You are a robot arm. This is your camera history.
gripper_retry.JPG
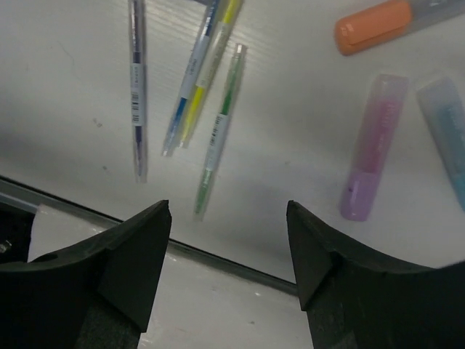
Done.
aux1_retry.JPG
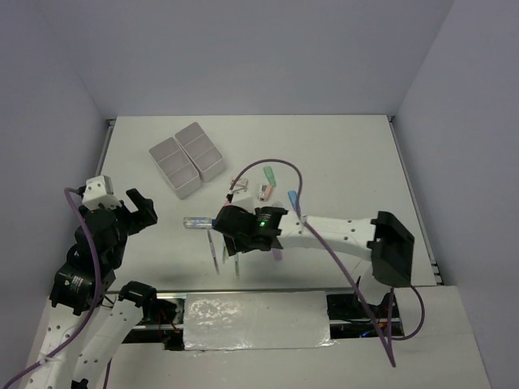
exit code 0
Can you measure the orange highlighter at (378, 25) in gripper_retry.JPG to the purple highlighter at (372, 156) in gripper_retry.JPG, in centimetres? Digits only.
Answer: 9.2
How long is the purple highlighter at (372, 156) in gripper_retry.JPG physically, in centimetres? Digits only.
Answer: 11.4
